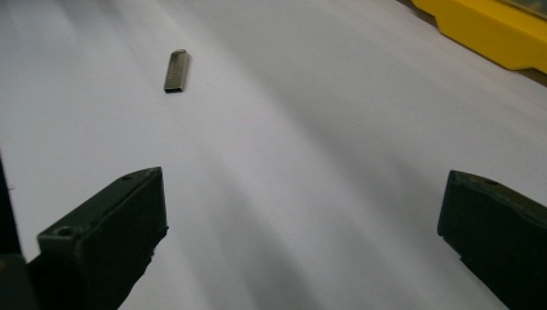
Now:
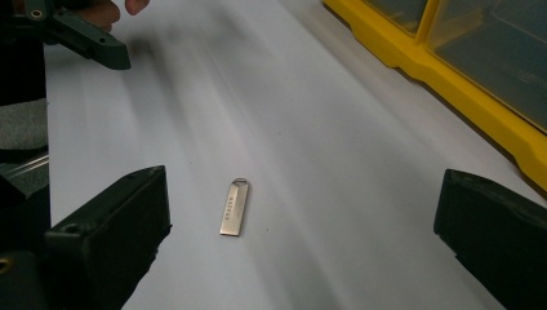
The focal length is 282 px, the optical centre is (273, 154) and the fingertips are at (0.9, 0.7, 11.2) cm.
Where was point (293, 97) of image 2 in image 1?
out of view
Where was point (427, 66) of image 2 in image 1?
out of view
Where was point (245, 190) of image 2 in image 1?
[185, 58]
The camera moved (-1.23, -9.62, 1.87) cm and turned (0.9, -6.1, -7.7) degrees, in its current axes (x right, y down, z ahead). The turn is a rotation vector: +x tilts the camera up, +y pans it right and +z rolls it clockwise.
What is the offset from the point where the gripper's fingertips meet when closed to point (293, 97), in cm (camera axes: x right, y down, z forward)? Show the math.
Same point in image 1: out of view, so can't triangulate
Depth by eye ≈ 22.9 cm
Right of the camera = (x - centre x) · depth / focal length = (293 - 273) · 22.9 / 282 = 1.6 cm
Down from the camera = (y - centre y) · depth / focal length = (97 - 154) · 22.9 / 282 = -4.6 cm
From the fingertips = (right, down, depth) - fingertips = (1.6, -4.6, 22.9) - (0.9, 0.7, 11.2) = (0.7, -5.3, 11.7) cm
Is that point where the fingertips would close? no
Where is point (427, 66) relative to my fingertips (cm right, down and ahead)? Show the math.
Same point in image 1: out of view, so can't triangulate
Depth by eye ≈ 19.4 cm
Right of the camera ≈ 10.8 cm
Down from the camera ≈ -6.1 cm
From the fingertips = (right, down, depth) - fingertips = (10.8, -6.1, 19.4) - (0.9, 0.7, 11.2) = (9.9, -6.8, 8.2) cm
Is that point where the fingertips would close? no
